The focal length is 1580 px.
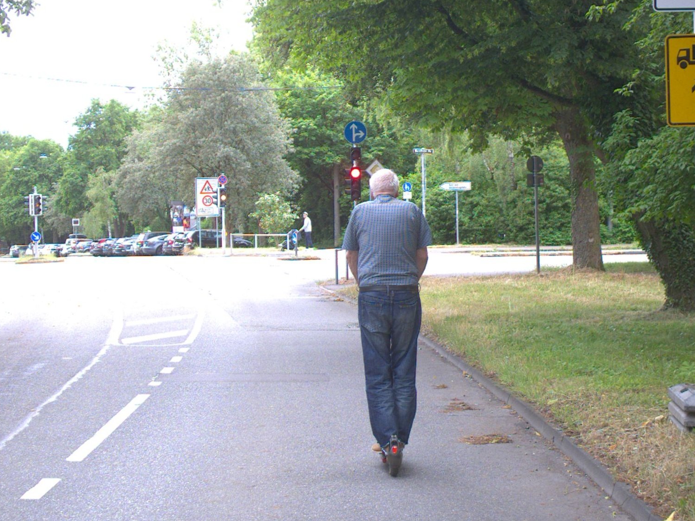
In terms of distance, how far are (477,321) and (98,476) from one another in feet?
40.1

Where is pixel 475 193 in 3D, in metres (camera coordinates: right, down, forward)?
(5.92, -3.07, 72.87)

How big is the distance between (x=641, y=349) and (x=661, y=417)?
215 inches

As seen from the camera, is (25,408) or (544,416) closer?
(544,416)

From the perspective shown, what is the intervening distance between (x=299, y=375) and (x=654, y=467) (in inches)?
323

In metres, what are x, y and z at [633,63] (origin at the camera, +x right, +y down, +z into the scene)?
(3.30, -2.26, 18.28)

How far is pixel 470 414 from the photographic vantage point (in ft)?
44.1

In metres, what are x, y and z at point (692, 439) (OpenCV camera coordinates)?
(2.15, 1.11, 9.86)

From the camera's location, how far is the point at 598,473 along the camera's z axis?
9830 mm

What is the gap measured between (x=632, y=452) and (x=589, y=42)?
9.06 meters

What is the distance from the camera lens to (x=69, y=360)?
61.5 ft

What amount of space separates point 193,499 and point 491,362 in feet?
27.0

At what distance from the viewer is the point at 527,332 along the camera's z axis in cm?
1942

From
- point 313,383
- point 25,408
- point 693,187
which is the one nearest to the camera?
point 25,408

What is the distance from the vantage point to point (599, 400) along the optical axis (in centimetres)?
1260

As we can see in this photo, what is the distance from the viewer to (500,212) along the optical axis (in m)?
72.4

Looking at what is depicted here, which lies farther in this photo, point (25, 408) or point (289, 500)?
point (25, 408)

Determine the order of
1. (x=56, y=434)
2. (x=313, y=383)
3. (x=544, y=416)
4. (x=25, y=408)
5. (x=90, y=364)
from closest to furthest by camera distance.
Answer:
(x=56, y=434) → (x=544, y=416) → (x=25, y=408) → (x=313, y=383) → (x=90, y=364)

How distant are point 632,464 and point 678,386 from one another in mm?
3768

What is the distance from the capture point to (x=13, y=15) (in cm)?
2416

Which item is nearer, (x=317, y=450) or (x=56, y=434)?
(x=317, y=450)

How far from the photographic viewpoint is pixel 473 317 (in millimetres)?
22322

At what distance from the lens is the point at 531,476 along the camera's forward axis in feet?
32.7
